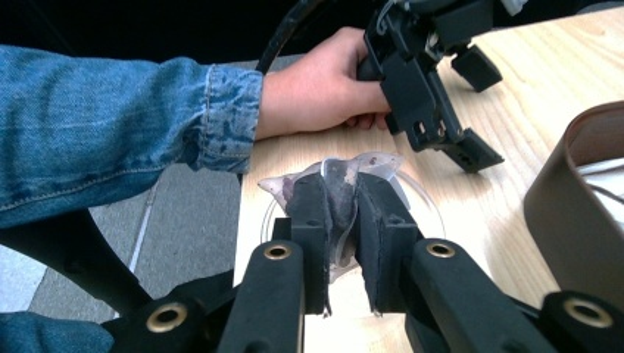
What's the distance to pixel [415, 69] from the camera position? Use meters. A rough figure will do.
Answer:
I'd say 0.19m.
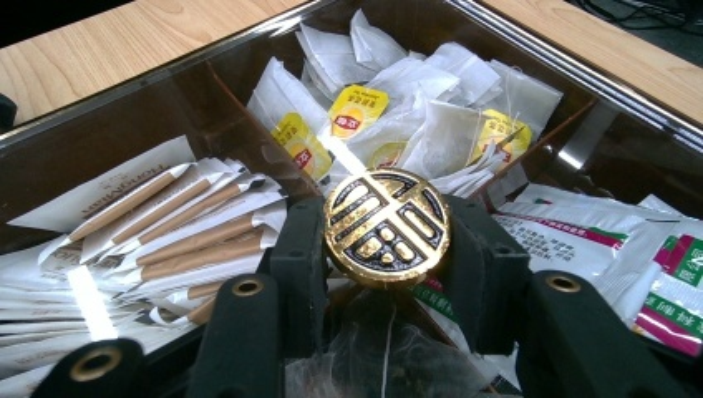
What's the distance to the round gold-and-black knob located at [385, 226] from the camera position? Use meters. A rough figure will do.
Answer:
I'd say 0.09m.
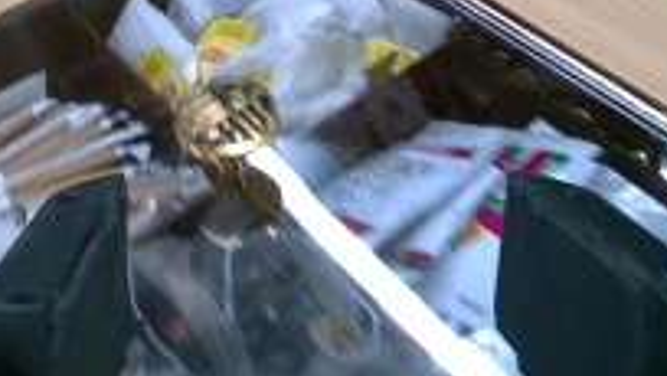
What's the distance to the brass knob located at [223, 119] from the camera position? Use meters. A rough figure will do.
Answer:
I'd say 0.25m.
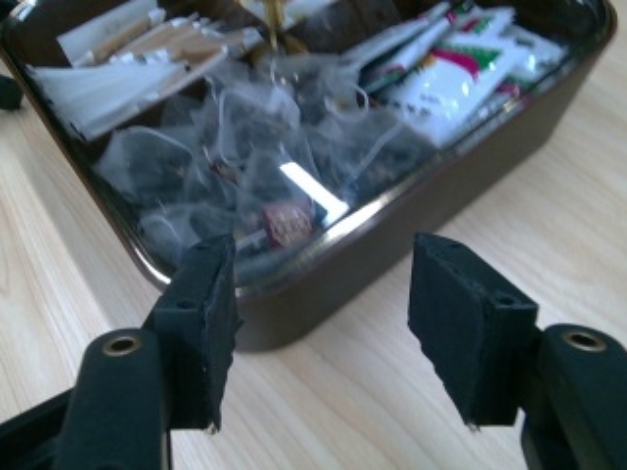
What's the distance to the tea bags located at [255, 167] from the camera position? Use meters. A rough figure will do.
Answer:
I'd say 0.18m.
